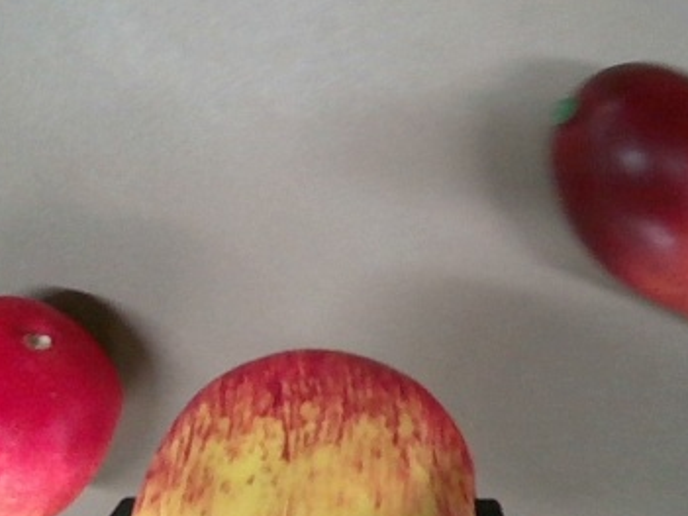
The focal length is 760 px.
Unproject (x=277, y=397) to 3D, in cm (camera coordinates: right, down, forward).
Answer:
(-1.2, 2.5, 13.7)

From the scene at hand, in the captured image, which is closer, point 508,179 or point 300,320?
point 508,179

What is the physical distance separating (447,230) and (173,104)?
107 mm

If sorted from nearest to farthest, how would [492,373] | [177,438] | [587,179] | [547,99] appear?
[177,438]
[587,179]
[547,99]
[492,373]

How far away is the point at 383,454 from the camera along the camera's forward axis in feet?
0.42

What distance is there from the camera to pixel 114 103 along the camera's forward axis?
0.27 meters

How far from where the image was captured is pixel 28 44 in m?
0.27

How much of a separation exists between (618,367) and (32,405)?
0.653 ft

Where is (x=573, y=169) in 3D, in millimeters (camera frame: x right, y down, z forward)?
(67, -26, 221)

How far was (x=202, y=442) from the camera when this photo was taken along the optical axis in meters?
0.13

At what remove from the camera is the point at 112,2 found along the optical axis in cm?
26.5

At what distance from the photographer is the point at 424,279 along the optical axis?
27.3cm

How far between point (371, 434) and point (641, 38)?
0.18 metres

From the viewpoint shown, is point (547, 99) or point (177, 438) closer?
point (177, 438)

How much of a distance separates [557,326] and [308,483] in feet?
0.56

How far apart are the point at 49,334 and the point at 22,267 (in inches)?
1.97

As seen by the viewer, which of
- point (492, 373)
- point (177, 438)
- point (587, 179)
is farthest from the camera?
point (492, 373)

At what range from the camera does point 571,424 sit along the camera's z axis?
0.28 meters

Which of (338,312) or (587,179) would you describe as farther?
(338,312)

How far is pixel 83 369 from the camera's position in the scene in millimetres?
254

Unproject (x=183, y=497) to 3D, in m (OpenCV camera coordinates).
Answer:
(-0.026, 0.039, 0.125)

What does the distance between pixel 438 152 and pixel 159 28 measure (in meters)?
0.11

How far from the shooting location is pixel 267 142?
0.883ft
